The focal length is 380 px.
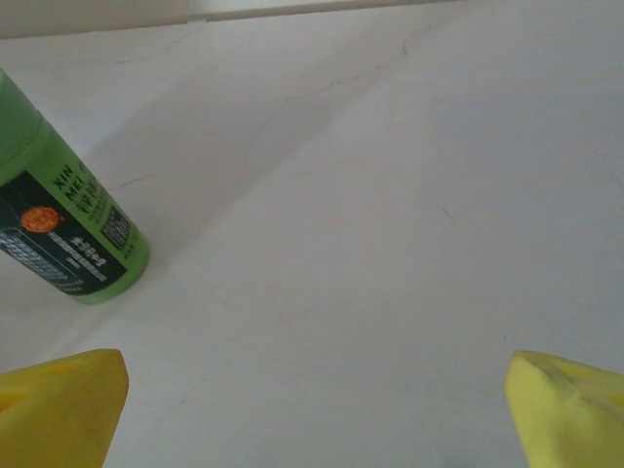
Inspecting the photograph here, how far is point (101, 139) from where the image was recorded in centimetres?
29.0

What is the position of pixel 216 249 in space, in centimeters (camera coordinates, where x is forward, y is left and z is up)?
(21.1, 5.1, -0.8)

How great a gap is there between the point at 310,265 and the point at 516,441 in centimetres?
11.2

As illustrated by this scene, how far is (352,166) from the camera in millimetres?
235

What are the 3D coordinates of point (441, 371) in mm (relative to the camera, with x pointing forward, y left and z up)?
(157, -54, -57)

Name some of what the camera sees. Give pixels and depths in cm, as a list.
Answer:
- bottle (68, 224): 16.4 cm

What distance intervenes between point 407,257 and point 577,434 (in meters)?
0.12

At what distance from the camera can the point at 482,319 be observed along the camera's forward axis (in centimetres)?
16.8

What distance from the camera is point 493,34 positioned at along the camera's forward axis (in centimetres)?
30.0

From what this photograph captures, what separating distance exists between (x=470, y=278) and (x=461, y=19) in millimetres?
252

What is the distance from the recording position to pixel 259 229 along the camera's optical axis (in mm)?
215

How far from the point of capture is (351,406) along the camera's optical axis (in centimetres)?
15.4

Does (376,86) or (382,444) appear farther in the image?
(376,86)

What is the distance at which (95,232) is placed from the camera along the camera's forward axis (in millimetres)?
176

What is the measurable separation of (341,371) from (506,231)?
10.9cm

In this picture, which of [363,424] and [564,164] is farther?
[564,164]

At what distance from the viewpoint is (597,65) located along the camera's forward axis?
259mm

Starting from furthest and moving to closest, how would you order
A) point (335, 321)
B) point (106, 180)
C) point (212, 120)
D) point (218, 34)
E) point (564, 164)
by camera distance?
point (218, 34)
point (212, 120)
point (106, 180)
point (564, 164)
point (335, 321)
